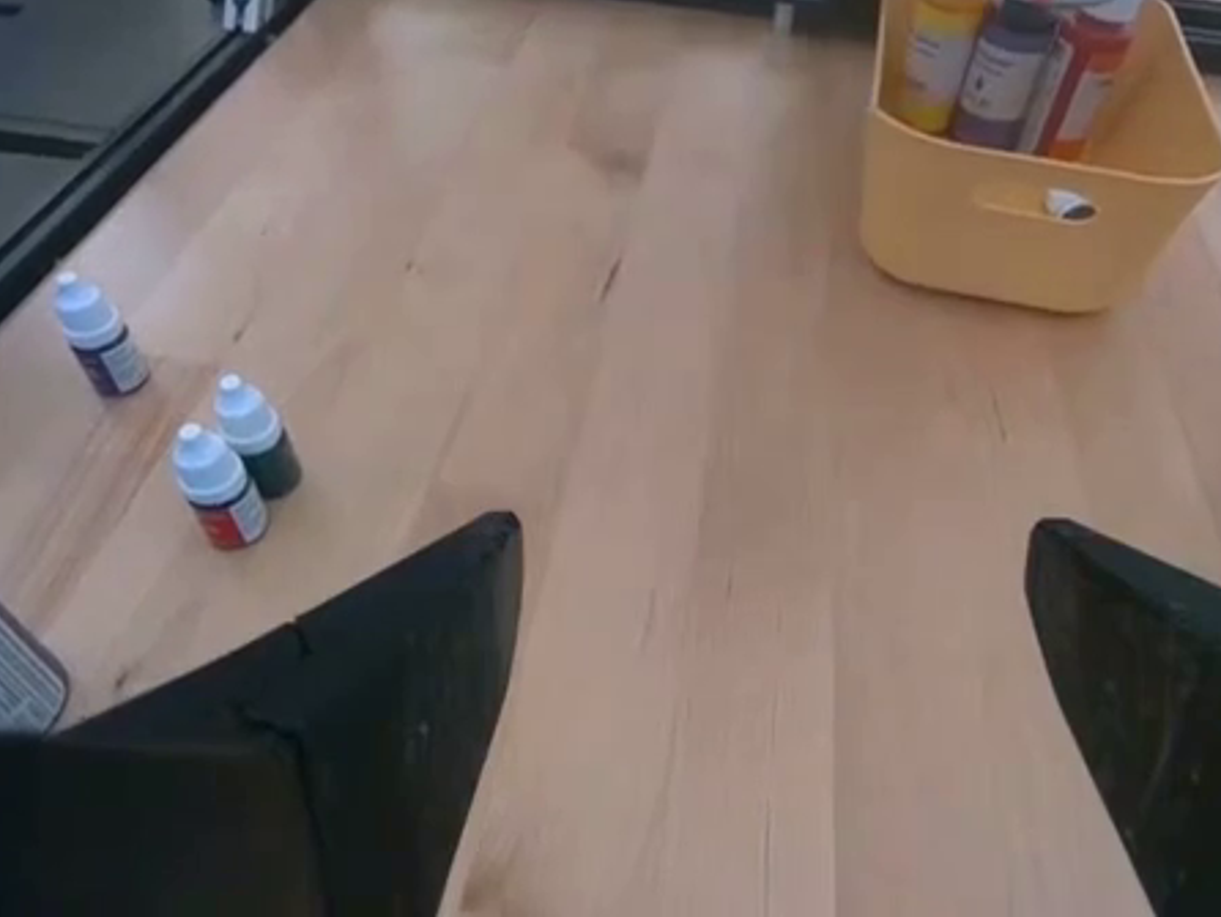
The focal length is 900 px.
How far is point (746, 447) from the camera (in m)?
0.33
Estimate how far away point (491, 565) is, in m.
0.09
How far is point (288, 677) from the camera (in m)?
0.07
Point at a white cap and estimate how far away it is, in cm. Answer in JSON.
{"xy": [250, 425], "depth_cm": 27.0}
